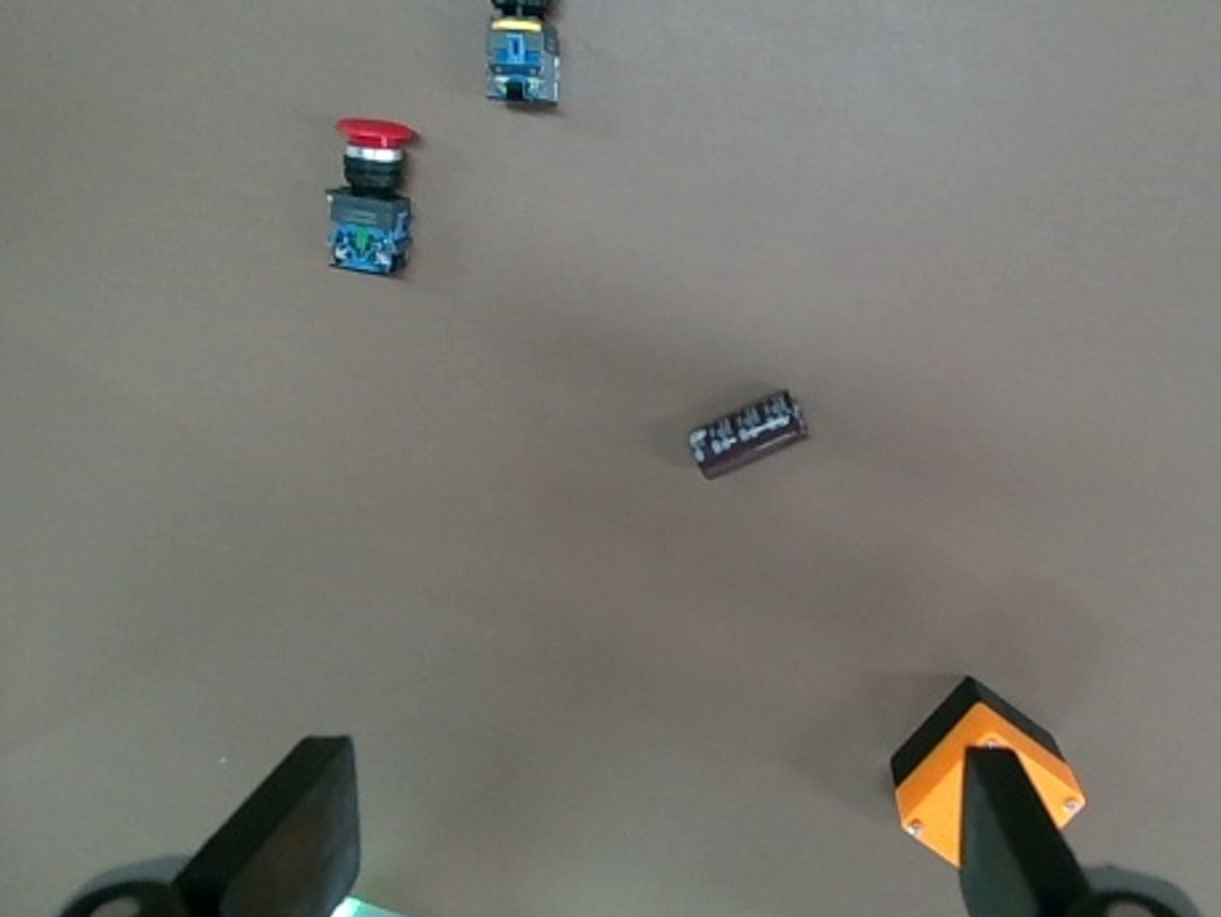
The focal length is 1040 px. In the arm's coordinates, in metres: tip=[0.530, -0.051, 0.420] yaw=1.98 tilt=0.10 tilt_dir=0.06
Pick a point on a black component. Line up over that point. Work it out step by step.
Black component: pixel (750, 433)
Spot straight below the gripper: (735, 346)
Offset right in the image ≈ 0.008 m
Offset up in the image ≈ -0.044 m
Image right, in the arm's axes = (cos(yaw), sin(yaw)) = (cos(1.98), sin(1.98)) = (-0.398, 0.917)
Image up, in the arm's axes = (-sin(yaw), cos(yaw)) = (-0.917, -0.398)
Move = offset right * image right + offset up * image up = 0.008 * (-0.398, 0.917) + (-0.044) * (-0.917, -0.398) = (0.037, 0.025) m
New position = tip + move = (0.530, -0.051) + (0.037, 0.025) = (0.567, -0.026) m
Length of the move = sqrt(0.037^2 + 0.025^2) = 0.045 m
Lined up to begin with (within 0.02 m)? 0.045 >= 0.02, so no
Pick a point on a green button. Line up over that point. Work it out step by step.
Green button: pixel (521, 19)
Spot straight below the gripper: (735, 346)
Offset right in the image ≈ -0.102 m
Offset up in the image ≈ 0.171 m
Image right, in the arm's axes = (cos(yaw), sin(yaw)) = (cos(1.98), sin(1.98)) = (-0.398, 0.917)
Image up, in the arm's axes = (-sin(yaw), cos(yaw)) = (-0.917, -0.398)
Move = offset right * image right + offset up * image up = -0.102 * (-0.398, 0.917) + 0.171 * (-0.917, -0.398) = (-0.116, -0.162) m
New position = tip + move = (0.530, -0.051) + (-0.116, -0.162) = (0.414, -0.213) m
Length of the move = sqrt((-0.116)^2 + (-0.162)^2) = 0.199 m
Lined up to begin with (within 0.02 m)? 0.199 >= 0.02, so no
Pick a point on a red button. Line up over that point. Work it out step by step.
Red button: pixel (371, 195)
Spot straight below the gripper: (735, 346)
Offset right in the image ≈ -0.188 m
Offset up in the image ≈ 0.087 m
Image right, in the arm's axes = (cos(yaw), sin(yaw)) = (cos(1.98), sin(1.98)) = (-0.398, 0.917)
Image up, in the arm's axes = (-sin(yaw), cos(yaw)) = (-0.917, -0.398)
Move = offset right * image right + offset up * image up = -0.188 * (-0.398, 0.917) + 0.087 * (-0.917, -0.398) = (-0.005, -0.207) m
New position = tip + move = (0.530, -0.051) + (-0.005, -0.207) = (0.525, -0.258) m
Length of the move = sqrt((-0.005)^2 + (-0.207)^2) = 0.207 m
Lined up to begin with (within 0.02 m)? 0.207 >= 0.02, so no
